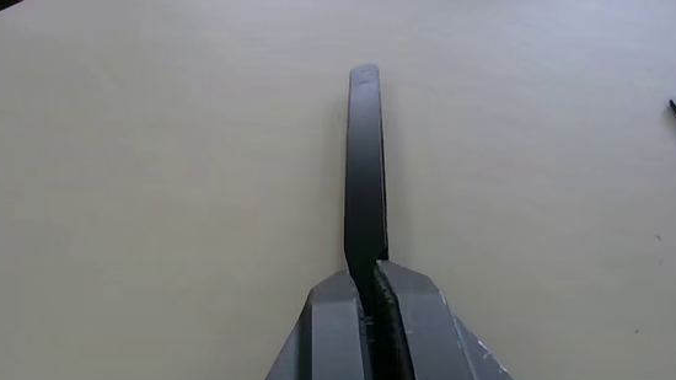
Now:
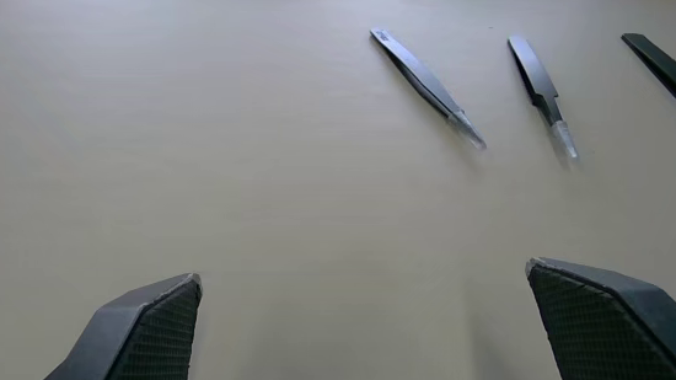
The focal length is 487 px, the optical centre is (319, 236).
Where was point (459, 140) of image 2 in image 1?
out of view
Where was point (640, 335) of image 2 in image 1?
on the gripper
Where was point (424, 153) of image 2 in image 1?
out of view
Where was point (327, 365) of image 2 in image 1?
out of view
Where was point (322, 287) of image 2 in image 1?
out of view
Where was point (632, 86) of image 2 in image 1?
out of view
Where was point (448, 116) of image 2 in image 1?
out of view
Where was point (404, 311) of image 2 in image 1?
out of view
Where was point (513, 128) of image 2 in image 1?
out of view
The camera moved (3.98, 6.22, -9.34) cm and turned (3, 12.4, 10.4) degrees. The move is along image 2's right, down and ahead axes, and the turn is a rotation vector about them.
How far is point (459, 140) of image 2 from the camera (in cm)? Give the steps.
Match in image 1: out of view, so can't triangulate
Estimated depth ≈ 19.8 cm
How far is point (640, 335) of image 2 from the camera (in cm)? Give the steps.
Match in image 1: it moves with the camera, so can't triangulate
Estimated depth ≈ 6.7 cm
